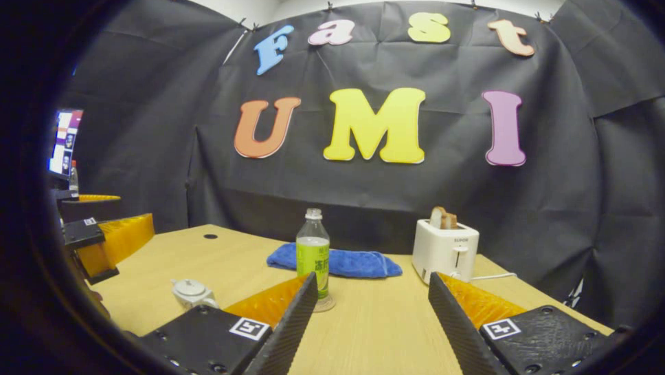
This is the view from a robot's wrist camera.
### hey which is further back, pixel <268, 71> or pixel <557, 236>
pixel <268, 71>

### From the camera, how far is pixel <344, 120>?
79.8 cm

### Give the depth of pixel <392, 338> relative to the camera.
27.4 cm

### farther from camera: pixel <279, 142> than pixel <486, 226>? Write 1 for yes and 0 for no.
1

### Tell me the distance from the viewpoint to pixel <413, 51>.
73.9 cm

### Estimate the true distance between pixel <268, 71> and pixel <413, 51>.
75.6 cm

